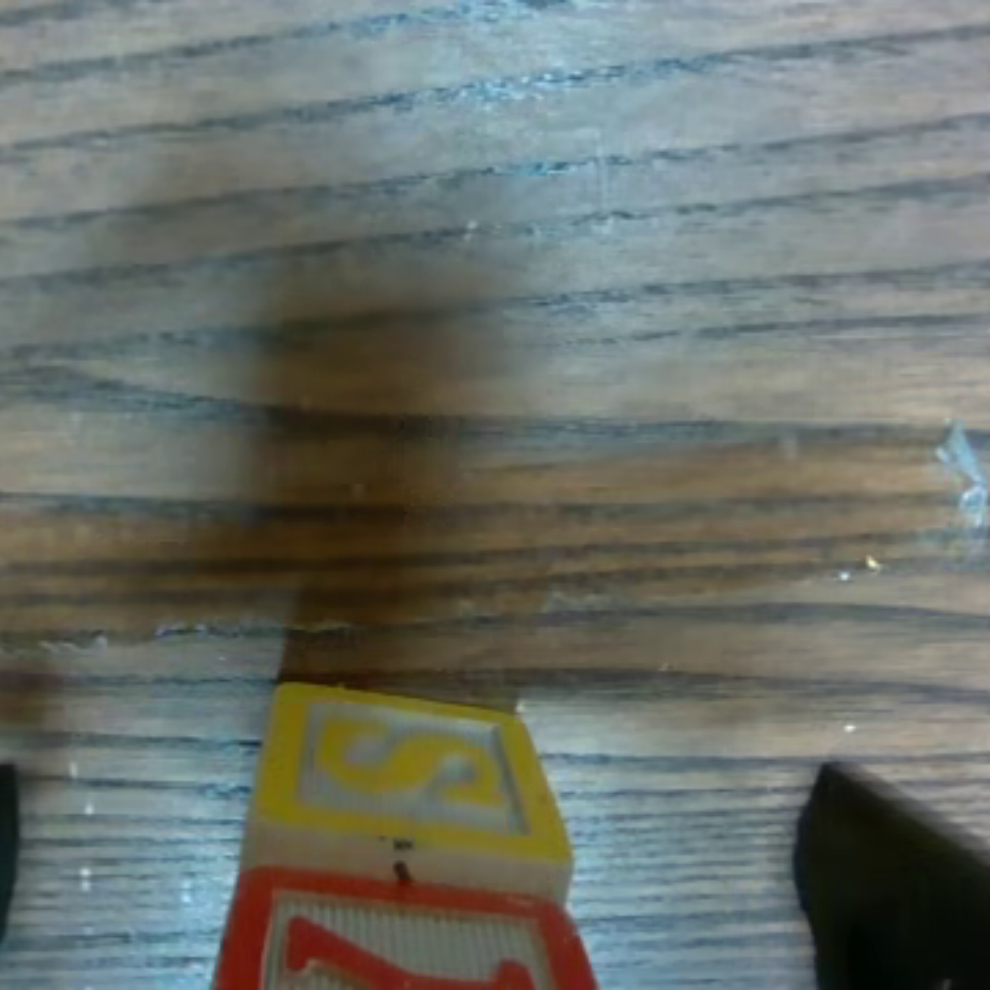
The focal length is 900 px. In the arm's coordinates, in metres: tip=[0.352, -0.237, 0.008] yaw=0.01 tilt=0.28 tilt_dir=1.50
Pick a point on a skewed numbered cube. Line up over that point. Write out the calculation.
Skewed numbered cube: pixel (405, 796)
Where the gripper would land: (365, 813)
Gap right in the picture ≈ 0.004 m
Gap up in the picture ≈ 0.006 m
Picture right, in the arm's axes = (cos(yaw), sin(yaw)) = (cos(0.01), sin(0.01)) = (1.000, 0.010)
Picture up, in the arm's axes = (-sin(yaw), cos(yaw)) = (-0.010, 1.000)
Move = gap right × picture right + gap up × picture up = 0.004 × (1.000, 0.010) + 0.006 × (-0.010, 1.000) = (0.004, 0.006) m
Goal = tip + move = (0.352, -0.237) + (0.004, 0.006) = (0.356, -0.231) m
Distance to move = √(0.004² + 0.006²) = 0.007 m
Lined up before the move (within 0.02 m)? 0.007 < 0.02, so yes
